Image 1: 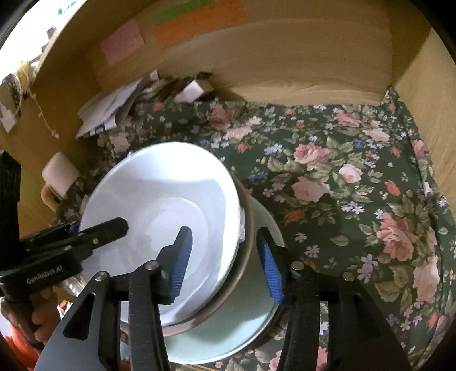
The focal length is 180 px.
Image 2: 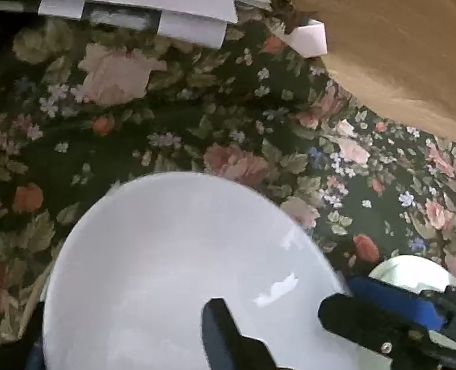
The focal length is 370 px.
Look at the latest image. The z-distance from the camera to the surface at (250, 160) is 314 millimetres.
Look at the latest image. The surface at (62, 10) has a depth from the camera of 177 millimetres.
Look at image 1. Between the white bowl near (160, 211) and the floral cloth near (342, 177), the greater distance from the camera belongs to the floral cloth.
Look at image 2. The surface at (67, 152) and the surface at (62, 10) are 110 millimetres apart.
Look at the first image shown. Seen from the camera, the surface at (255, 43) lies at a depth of 258 millimetres.
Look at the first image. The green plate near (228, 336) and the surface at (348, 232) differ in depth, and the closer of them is the green plate near (228, 336).
